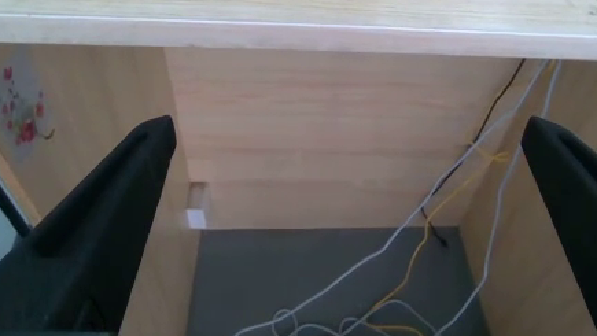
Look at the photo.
Length of the straight line joining the surface at (347, 325) and the surface at (430, 216)? I need it in centimetres.
=> 36 cm.
Please tell me the depth of the surface at (347, 325) as seen from the camera. I need it in centimetres.
=> 108 cm.
From where this photo was taken, how far away is the surface at (352, 126)? I need it in centimetres.
=> 96 cm.
Please tell me the depth of the surface at (306, 133) as seen from the camera. I need it in centimetres.
=> 97 cm.
